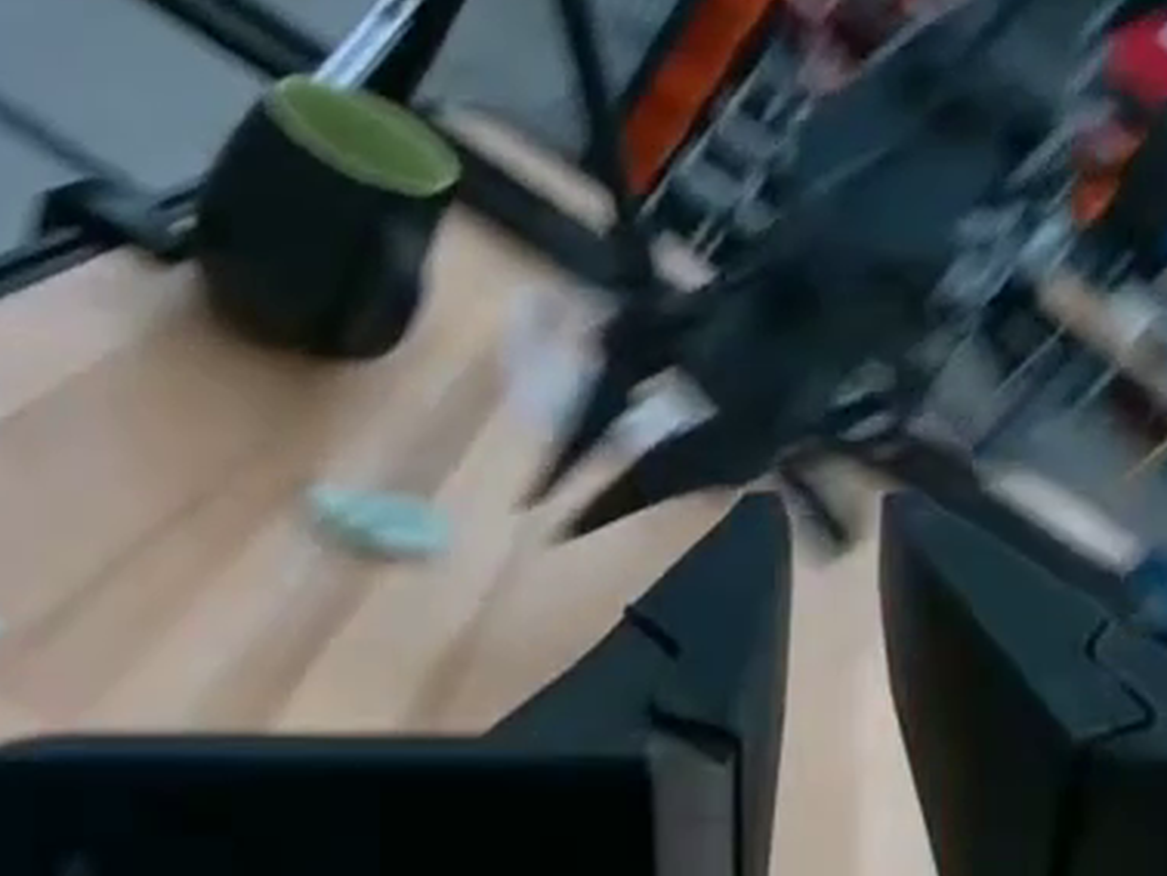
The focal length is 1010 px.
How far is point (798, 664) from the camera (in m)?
0.508
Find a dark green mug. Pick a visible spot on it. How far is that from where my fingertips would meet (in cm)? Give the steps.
Where the fingertips would meet: pixel (822, 533), depth ≈ 10.9 cm
Dark green mug: pixel (331, 180), depth ≈ 42.5 cm
Ahead = object depth - fingertip depth = 42.5 - 10.9 = 31.6 cm
Right of the fingertips ≈ -17.7 cm
Down from the fingertips ≈ -9.5 cm
Distance = sqrt(ahead^2 + right^2 + down^2) = sqrt(31.6^2 + (-17.7)^2 + (-9.5)^2) = 37.4 cm
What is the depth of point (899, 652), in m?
0.097
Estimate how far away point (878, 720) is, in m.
0.508
